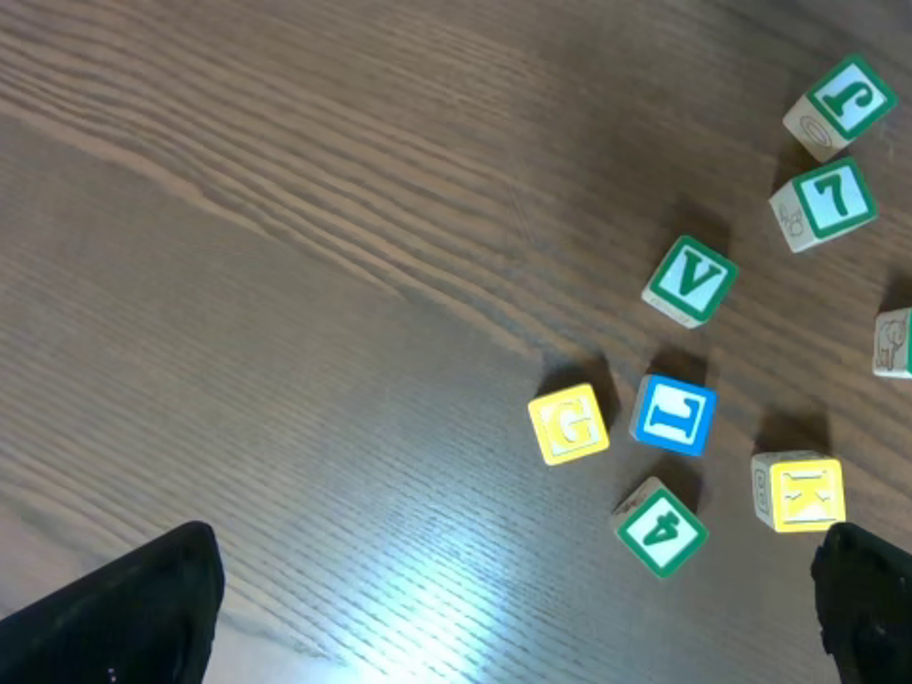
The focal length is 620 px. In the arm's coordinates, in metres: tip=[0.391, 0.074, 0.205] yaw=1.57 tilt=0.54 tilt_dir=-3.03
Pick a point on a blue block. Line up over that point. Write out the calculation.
Blue block: at (673, 409)
Going straight down, the gripper lands at: (537, 449)
Error right in the picture ≈ 0.060 m
Error up in the picture ≈ 0.018 m
Picture right, in the arm's axes = (cos(yaw), sin(yaw)) = (cos(1.57), sin(1.57)) = (0.001, 1.000)
Picture up, in the arm's axes = (-sin(yaw), cos(yaw)) = (-1.000, 0.001)
Move = error right × picture right + error up × picture up = 0.060 × (0.001, 1.000) + 0.018 × (-1.000, 0.001) = (-0.018, 0.060) m
Goal = tip + move = (0.391, 0.074) + (-0.018, 0.060) = (0.373, 0.134) m
Length of the move = √((-0.018)² + 0.060²) = 0.063 m
Lined up already (within 0.02 m)? 0.063 ≥ 0.02, so no
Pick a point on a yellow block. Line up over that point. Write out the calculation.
Yellow block: at (565, 411)
Going straight down, the gripper lands at: (537, 449)
Error right in the picture ≈ 0.012 m
Error up in the picture ≈ 0.017 m
Picture right, in the arm's axes = (cos(yaw), sin(yaw)) = (cos(1.57), sin(1.57)) = (0.001, 1.000)
Picture up, in the arm's axes = (-sin(yaw), cos(yaw)) = (-1.000, 0.001)
Move = error right × picture right + error up × picture up = 0.012 × (0.001, 1.000) + 0.017 × (-1.000, 0.001) = (-0.017, 0.012) m
Goal = tip + move = (0.391, 0.074) + (-0.017, 0.012) = (0.374, 0.086) m
Length of the move = √((-0.017)² + 0.012²) = 0.021 m
Lined up already (within 0.02 m)? 0.021 ≥ 0.02, so no
